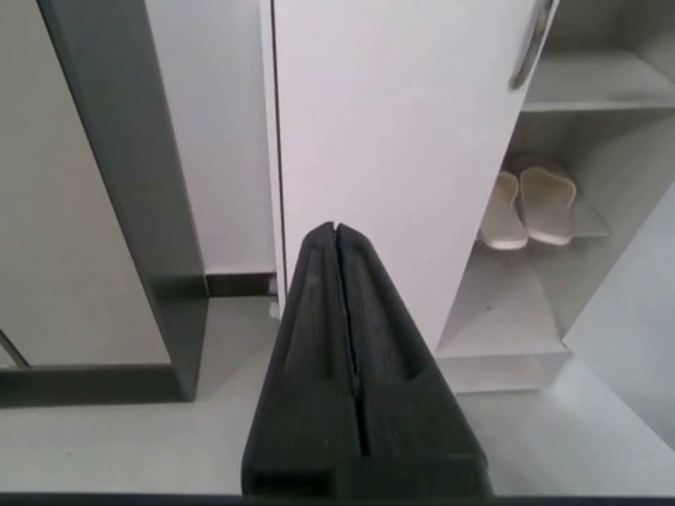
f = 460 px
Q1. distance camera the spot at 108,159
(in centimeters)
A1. The camera is 47.1 cm from the spot at 108,159.

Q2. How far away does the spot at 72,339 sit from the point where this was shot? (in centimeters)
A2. Looks like 67.5 cm.

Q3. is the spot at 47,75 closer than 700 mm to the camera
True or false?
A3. True.

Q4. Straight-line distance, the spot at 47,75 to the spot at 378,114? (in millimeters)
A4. My estimate is 302 mm.

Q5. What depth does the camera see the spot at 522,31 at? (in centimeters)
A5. About 41.6 cm.

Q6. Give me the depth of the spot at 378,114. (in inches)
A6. It's about 17.9 in away.

